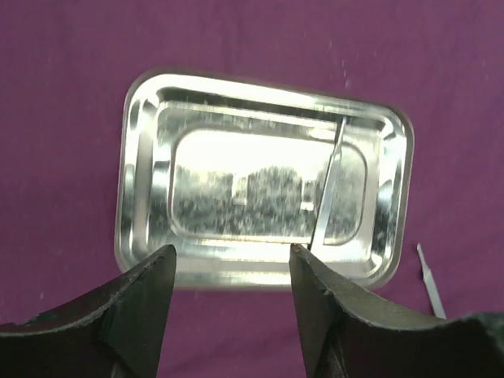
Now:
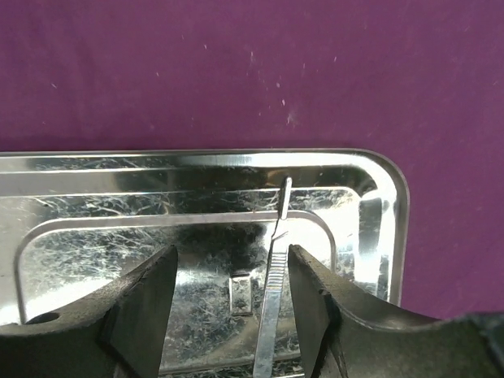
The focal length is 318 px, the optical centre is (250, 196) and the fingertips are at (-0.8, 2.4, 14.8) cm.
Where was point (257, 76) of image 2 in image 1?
[331, 55]
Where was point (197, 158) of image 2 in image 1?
[292, 97]
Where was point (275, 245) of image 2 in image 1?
[332, 163]
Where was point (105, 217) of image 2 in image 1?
[233, 126]
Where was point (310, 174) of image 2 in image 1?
[356, 119]
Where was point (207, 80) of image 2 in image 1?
[304, 53]
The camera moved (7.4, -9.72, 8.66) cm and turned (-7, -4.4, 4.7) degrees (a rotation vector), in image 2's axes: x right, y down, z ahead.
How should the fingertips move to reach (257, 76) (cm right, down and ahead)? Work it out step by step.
Same point in image 1: (331, 55)
Lens distortion: small
With the camera's turn undone = (331, 55) rotated by (7, 4.4, -4.7) degrees = (349, -6)
Disparity in x = 349 - 257 = 92 px
Pixels from centre = 349 - 250 = 99 px
Depth = (focal length * move right - pixels from centre * move ahead) / disparity = (318 * 7.4 - 99 * 8.66) / 92 = (2353.2 - 857.34) / 92 = 1495.86 / 92 = 16.3 cm
Right of the camera = (x - centre x) * depth / focal length = (257 - 250) * 16.3 / 318 = 0.4 cm
Down from the camera = (y - centre y) * depth / focal length = (76 - 196) * 16.3 / 318 = -6.2 cm
From the fingertips = (right, down, depth) - fingertips = (0.4, -6.2, 16.3) - (-0.8, 2.4, 14.8) = (1.2, -8.6, 1.5) cm
Between the fingers? no
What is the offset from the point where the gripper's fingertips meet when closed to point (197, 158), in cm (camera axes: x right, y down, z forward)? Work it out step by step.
Same point in image 1: (292, 97)
Lens distortion: small
With the camera's turn undone = (292, 97) rotated by (7, 4.4, -4.7) degrees = (309, 46)
Disparity in x = 309 - 197 = 112 px
Pixels from centre = 309 - 250 = 59 px
Depth = (focal length * move right - pixels from centre * move ahead) / disparity = (318 * 7.4 - 59 * 8.66) / 112 = (2353.2 - 510.94) / 112 = 1842.26 / 112 = 16.4 cm
Right of the camera = (x - centre x) * depth / focal length = (197 - 250) * 16.4 / 318 = -2.7 cm
Down from the camera = (y - centre y) * depth / focal length = (158 - 196) * 16.4 / 318 = -2.0 cm
From the fingertips = (right, down, depth) - fingertips = (-2.7, -2.0, 16.4) - (-0.8, 2.4, 14.8) = (-1.9, -4.4, 1.6) cm
Between the fingers? no
